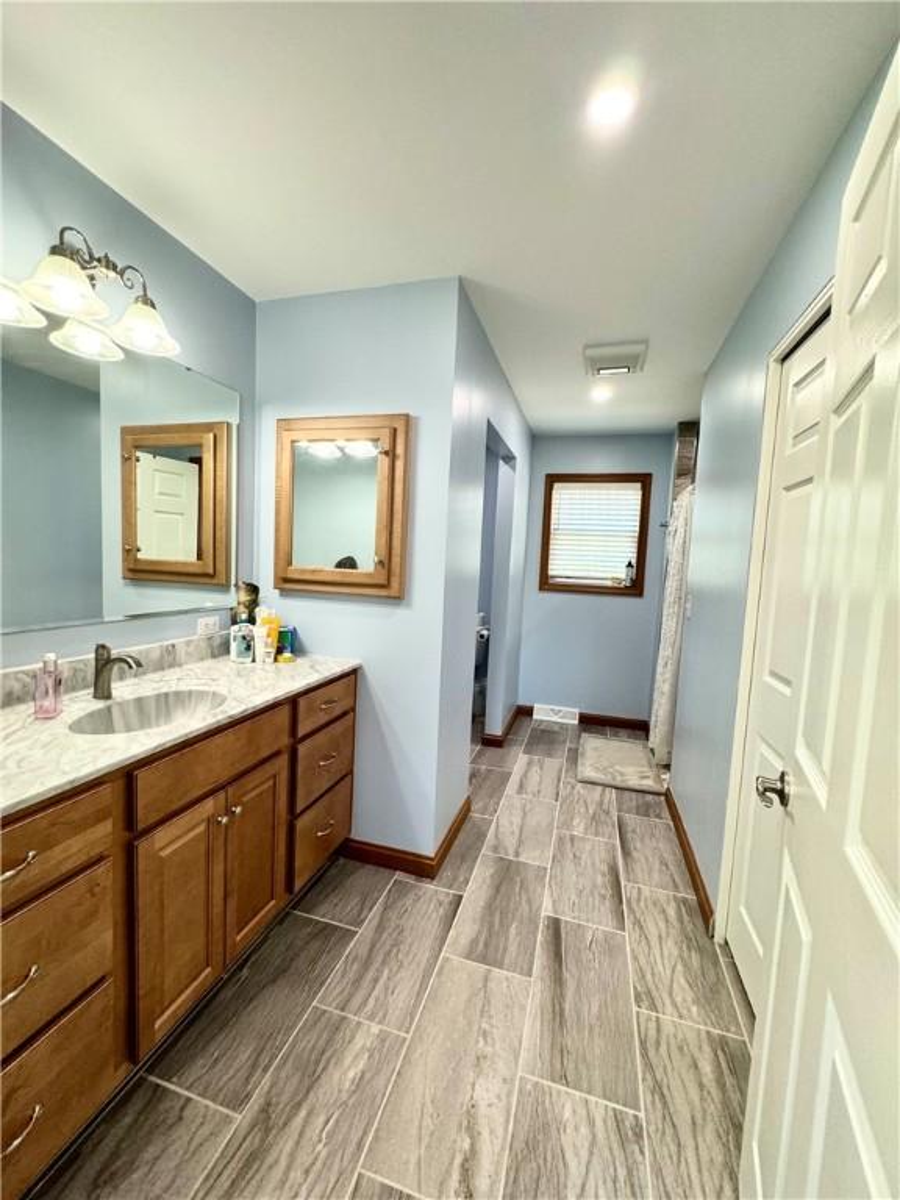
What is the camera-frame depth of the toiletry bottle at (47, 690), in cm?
132.4
